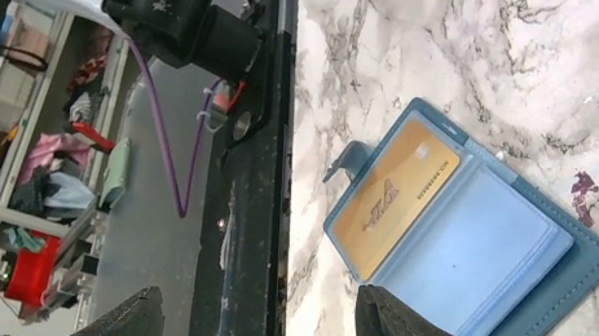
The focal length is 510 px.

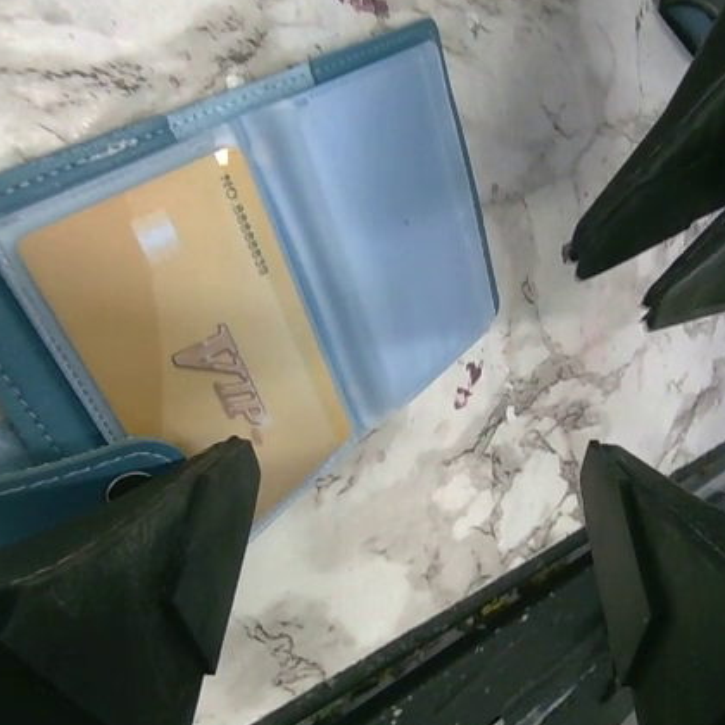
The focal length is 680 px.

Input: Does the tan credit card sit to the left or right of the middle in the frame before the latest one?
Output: Right
